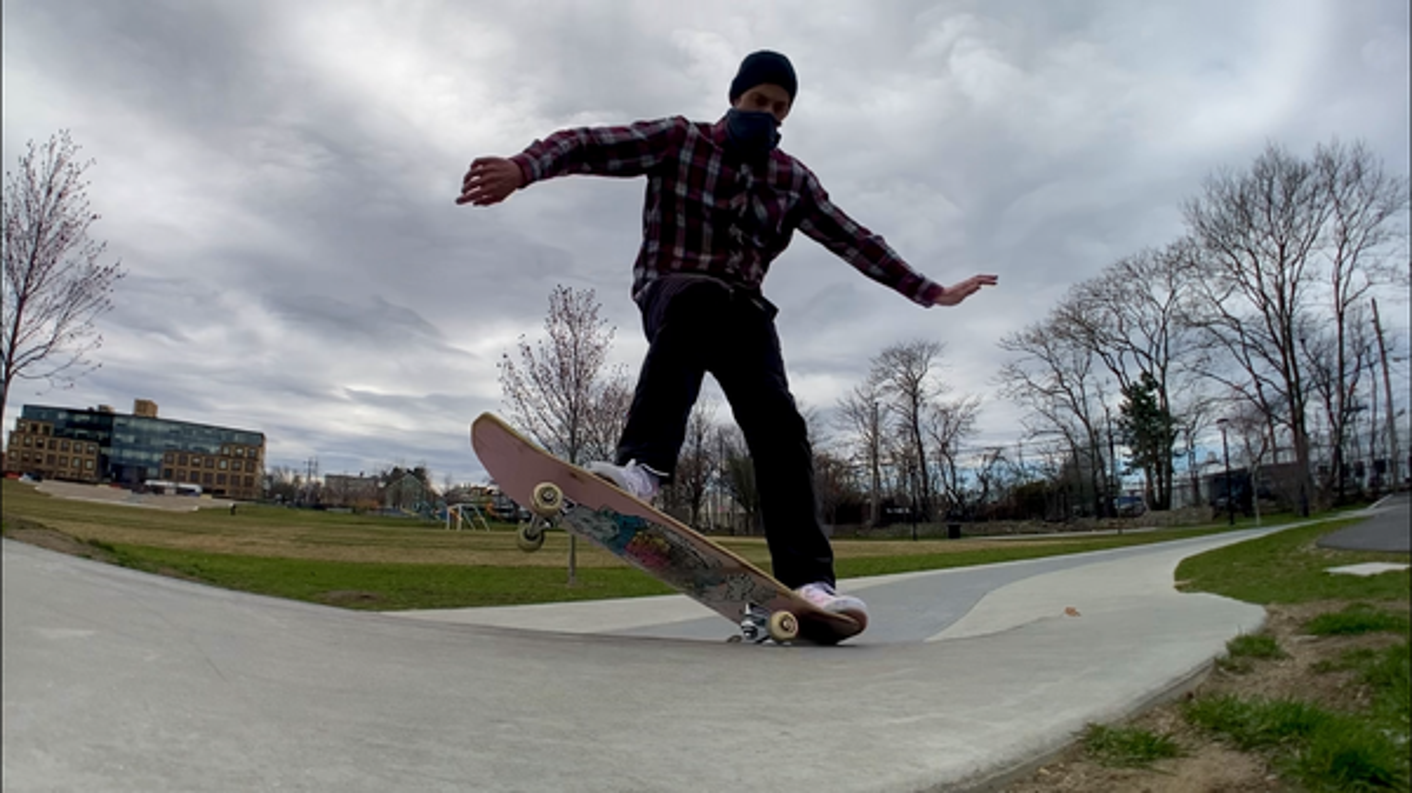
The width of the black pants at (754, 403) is 0.43 m.
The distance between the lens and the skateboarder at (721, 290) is 2.01 m.
